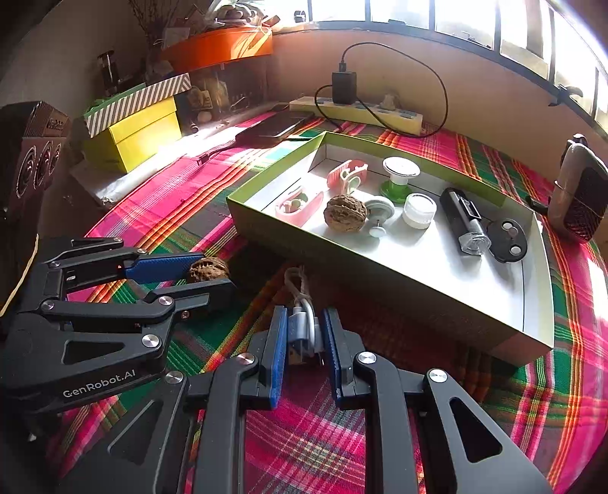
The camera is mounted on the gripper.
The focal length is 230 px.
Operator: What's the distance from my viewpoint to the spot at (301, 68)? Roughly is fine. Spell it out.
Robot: forty-three centimetres
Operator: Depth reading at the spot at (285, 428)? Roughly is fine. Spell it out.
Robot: nine centimetres
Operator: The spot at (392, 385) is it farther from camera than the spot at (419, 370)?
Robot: no
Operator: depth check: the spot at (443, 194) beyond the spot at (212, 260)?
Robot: yes
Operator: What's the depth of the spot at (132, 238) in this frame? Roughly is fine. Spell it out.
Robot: nineteen centimetres
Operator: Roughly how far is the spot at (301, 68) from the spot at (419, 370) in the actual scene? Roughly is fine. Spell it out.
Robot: sixty-one centimetres
